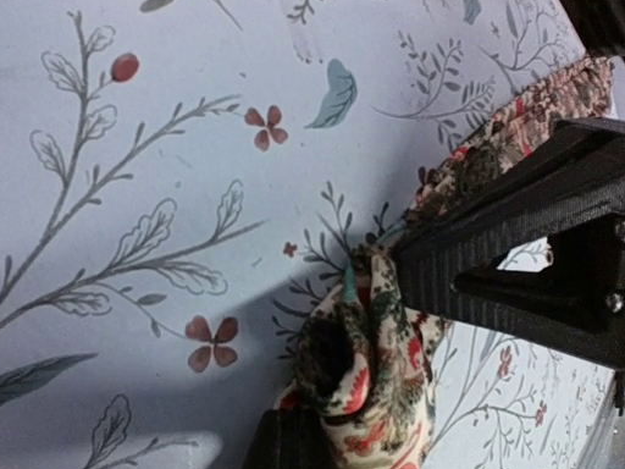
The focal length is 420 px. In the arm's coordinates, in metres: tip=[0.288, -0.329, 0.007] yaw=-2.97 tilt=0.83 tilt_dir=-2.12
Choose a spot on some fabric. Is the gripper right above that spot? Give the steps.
Fabric: at (368, 348)
Going straight down, the gripper lands at: (290, 426)
Gap right in the picture: about 0.010 m
Gap up in the picture: about 0.021 m
Picture right, in the arm's axes = (cos(yaw), sin(yaw)) = (cos(-2.97), sin(-2.97)) = (-0.985, -0.171)
Picture up, in the arm's axes = (-sin(yaw), cos(yaw)) = (0.171, -0.985)
Move = gap right * picture right + gap up * picture up = 0.010 * (-0.985, -0.171) + 0.021 * (0.171, -0.985) = (-0.006, -0.022) m
New position = tip + move = (0.288, -0.329) + (-0.006, -0.022) = (0.282, -0.351) m
Distance to move = sqrt((-0.006)^2 + (-0.022)^2) = 0.023 m
Lined up (within 0.02 m)? 0.023 >= 0.02, so no
